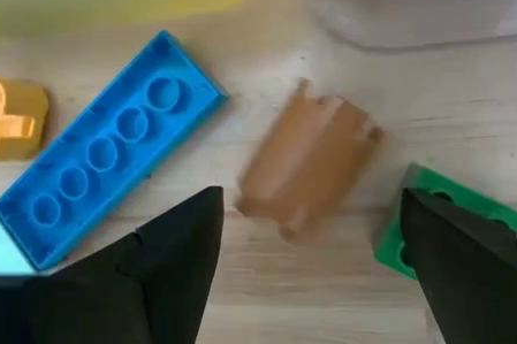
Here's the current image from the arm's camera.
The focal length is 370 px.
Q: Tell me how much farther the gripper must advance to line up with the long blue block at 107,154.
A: The forward offset of the long blue block at 107,154 from the gripper's fingertips along the approach axis is 2.6 centimetres.
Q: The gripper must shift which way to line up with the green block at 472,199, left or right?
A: Horizontally, the green block at 472,199 is offset from the gripper to the right.
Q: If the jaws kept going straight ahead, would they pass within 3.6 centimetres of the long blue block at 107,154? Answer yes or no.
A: no
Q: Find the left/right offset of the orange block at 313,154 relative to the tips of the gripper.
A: In the left-right direction, the orange block at 313,154 is displaced from the claw by 0.1 centimetres left.
